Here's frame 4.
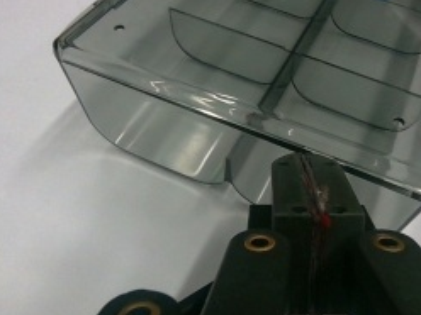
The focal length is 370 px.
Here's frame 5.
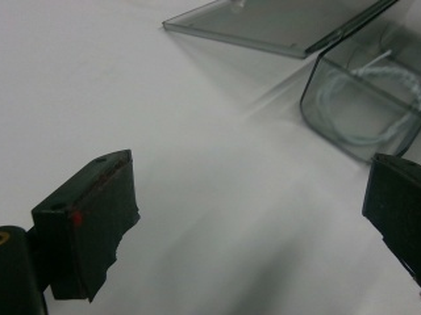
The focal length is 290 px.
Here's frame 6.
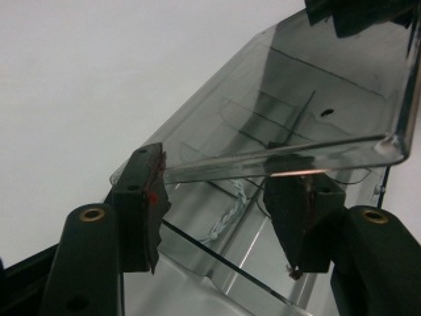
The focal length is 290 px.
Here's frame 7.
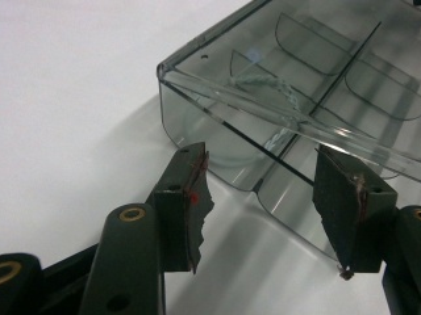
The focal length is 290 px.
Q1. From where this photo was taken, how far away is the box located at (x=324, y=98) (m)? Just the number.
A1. 0.193

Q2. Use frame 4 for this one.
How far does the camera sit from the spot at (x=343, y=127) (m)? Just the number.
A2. 0.160

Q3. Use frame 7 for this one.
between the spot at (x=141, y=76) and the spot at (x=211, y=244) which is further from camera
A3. spot at (x=141, y=76)

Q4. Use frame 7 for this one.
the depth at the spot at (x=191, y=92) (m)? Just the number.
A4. 0.121

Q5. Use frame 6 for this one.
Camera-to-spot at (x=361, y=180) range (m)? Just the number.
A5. 0.225

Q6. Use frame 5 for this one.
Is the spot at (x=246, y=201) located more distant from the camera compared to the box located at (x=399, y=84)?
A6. Nope.

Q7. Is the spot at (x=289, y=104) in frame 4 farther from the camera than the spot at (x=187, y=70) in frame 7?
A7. Yep.

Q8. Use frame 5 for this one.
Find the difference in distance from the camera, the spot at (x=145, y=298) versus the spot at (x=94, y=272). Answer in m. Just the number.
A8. 0.043

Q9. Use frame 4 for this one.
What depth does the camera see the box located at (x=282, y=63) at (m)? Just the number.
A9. 0.185

